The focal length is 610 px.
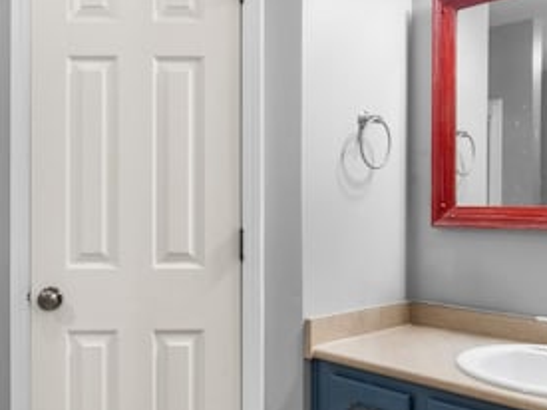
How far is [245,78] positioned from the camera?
177 cm

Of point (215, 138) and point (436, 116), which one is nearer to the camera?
point (215, 138)

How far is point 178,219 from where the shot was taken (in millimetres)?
1772

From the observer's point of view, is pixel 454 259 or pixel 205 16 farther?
pixel 454 259

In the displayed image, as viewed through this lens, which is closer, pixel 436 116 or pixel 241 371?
pixel 241 371

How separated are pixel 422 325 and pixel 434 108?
74cm

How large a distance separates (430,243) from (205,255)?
815 millimetres

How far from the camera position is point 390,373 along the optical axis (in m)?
1.61

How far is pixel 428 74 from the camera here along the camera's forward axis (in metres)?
2.14

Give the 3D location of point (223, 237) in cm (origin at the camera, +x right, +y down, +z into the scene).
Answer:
(-15, 10, 178)

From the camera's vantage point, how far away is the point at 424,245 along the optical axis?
7.07ft

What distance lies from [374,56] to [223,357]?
108 centimetres

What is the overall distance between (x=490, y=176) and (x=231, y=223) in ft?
2.83

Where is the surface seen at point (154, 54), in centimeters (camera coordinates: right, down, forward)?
(-35, -44, 175)

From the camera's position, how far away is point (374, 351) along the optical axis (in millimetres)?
1769

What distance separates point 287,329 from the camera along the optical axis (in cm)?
181

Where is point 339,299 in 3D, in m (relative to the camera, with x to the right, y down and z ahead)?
(0.20, 0.29, 1.92)

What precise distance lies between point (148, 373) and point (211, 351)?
7.7 inches

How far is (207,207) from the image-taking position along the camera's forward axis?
5.84 ft

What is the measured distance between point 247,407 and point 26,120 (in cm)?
105

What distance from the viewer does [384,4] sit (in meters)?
2.07
